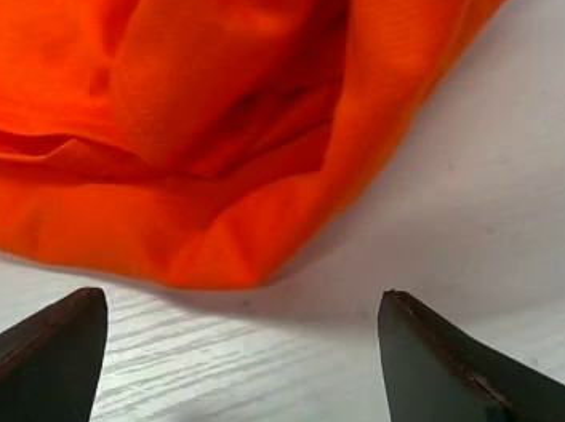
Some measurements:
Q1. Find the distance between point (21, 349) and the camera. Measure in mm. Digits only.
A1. 101

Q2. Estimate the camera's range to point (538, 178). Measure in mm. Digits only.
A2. 206

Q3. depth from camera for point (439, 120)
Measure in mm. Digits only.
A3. 221

